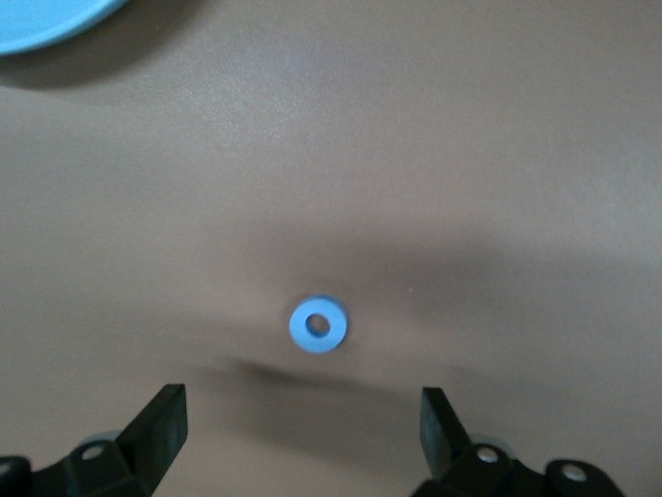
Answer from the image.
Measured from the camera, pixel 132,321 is 18.9 centimetres away.
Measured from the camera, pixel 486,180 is 17.3 centimetres away.
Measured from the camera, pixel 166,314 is 18.7 centimetres away.
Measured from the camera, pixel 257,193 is 17.7 centimetres away.
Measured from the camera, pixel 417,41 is 16.5 centimetres away.
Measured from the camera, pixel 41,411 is 19.8 centimetres away.
